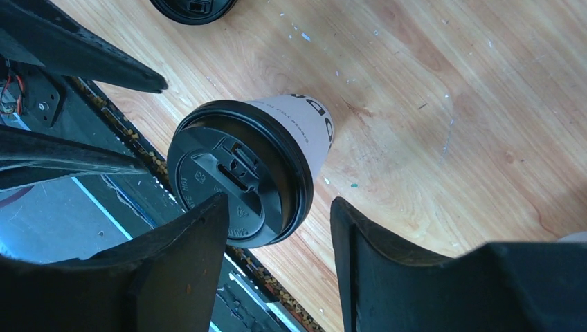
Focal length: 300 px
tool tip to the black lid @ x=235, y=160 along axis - 1.4 cm
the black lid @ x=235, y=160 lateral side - Left
